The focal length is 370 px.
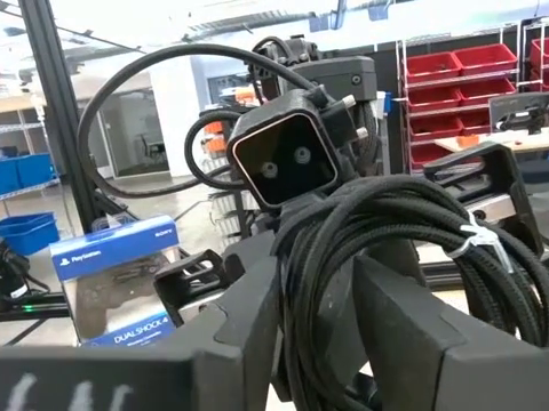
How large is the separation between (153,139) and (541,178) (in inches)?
178.45

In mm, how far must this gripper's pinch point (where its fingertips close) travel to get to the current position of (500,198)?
98

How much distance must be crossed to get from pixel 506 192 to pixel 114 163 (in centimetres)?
549.3

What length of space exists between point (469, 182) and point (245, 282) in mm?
129

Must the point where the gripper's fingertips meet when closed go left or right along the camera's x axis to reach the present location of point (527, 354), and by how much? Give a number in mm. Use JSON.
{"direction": "right", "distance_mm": 17}

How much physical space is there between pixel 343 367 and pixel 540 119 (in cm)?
273.3

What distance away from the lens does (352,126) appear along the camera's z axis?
0.187 m

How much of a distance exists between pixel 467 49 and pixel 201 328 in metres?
4.225

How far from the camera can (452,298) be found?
22.07 inches

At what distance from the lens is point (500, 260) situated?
3.52 inches

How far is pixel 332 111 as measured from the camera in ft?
0.593

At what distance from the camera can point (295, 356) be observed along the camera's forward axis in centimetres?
9.9

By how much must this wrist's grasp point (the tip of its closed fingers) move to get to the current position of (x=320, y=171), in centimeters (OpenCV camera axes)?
(1.2, -3.6, 7.9)

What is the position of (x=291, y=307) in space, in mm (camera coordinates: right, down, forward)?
(4, 27, 95)

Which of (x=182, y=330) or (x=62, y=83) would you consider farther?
(x=62, y=83)

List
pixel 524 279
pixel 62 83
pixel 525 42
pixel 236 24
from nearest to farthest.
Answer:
pixel 524 279 < pixel 62 83 < pixel 525 42 < pixel 236 24

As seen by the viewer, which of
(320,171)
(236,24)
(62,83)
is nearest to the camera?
(320,171)

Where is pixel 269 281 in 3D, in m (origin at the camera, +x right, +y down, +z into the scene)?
(-0.001, 0.018, 0.085)

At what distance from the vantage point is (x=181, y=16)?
15.774 ft

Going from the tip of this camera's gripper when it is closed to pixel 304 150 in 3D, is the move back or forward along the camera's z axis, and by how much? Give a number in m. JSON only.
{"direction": "forward", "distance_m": 0.073}

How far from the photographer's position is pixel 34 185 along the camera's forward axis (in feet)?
11.075

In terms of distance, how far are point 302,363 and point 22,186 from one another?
3851mm

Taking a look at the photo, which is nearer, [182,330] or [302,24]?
[182,330]

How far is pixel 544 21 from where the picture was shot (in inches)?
142.94

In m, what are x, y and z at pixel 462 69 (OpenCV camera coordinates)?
(1.788, -1.298, 3.468)

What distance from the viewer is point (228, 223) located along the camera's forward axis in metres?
2.727

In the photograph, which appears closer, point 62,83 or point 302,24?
point 62,83
